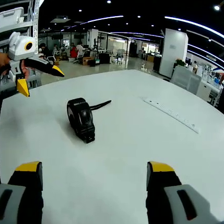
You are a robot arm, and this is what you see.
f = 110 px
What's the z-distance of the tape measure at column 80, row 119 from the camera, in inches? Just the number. 9.6
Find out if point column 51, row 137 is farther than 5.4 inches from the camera yes
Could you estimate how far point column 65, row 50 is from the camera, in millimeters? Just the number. 4806
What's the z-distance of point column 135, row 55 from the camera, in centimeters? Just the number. 549.8
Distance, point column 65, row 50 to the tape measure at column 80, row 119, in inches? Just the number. 239.0
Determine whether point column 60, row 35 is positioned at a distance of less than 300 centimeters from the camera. no
